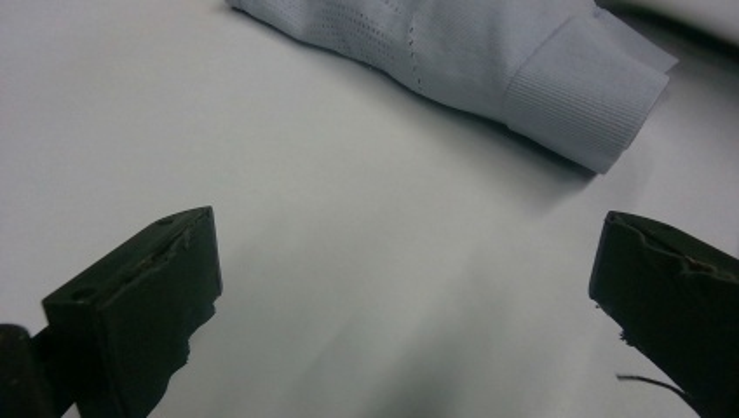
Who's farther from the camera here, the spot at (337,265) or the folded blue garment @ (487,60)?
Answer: the folded blue garment @ (487,60)
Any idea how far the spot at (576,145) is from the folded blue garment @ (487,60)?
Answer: around 6.0 cm
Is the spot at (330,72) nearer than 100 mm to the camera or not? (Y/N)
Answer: N
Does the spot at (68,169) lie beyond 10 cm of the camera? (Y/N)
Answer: Y
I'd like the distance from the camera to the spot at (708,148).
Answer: around 22.6 cm
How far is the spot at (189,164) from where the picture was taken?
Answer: around 18.1 cm
